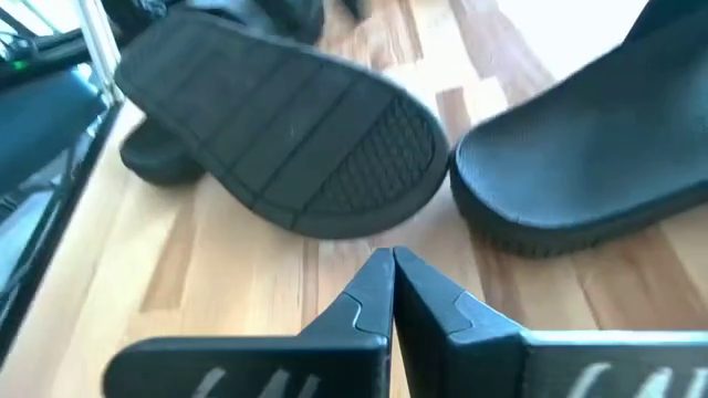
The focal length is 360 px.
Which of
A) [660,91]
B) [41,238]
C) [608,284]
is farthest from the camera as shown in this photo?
[41,238]

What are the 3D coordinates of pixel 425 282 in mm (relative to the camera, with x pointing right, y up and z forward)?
(14, -18, 79)

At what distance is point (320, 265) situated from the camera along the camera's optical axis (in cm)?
21.2

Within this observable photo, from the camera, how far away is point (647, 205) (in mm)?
156

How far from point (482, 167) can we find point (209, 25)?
195 mm

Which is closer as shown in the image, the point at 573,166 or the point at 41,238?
the point at 573,166

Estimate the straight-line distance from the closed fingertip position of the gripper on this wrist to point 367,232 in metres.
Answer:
0.076

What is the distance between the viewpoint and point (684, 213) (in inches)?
6.73

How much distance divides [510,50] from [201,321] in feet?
0.918

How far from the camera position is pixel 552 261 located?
17.7 centimetres

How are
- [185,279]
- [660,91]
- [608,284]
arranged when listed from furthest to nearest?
[185,279]
[660,91]
[608,284]

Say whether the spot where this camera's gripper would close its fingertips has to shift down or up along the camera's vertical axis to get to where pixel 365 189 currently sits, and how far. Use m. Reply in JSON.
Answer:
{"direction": "up", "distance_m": 0.023}

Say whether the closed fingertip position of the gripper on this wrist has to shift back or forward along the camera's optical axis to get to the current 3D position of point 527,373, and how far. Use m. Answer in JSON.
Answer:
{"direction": "back", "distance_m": 0.074}

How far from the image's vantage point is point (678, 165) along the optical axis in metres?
0.162

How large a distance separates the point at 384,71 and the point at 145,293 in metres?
0.239

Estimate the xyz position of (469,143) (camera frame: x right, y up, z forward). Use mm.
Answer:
(59, 30, 193)

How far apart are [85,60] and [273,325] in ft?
1.558

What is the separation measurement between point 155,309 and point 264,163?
0.413 feet

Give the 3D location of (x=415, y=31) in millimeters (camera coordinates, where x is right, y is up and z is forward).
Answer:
(48, 144, 306)

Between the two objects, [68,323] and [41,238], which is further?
[41,238]

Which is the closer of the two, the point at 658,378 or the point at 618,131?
the point at 658,378

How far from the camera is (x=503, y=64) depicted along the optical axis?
257 millimetres

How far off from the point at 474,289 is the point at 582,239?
5.5 cm

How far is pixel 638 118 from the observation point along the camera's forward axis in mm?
180

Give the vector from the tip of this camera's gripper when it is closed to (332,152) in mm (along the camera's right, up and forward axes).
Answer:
(-25, 43, 77)

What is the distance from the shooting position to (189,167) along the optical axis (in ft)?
0.843

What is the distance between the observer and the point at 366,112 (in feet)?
0.613
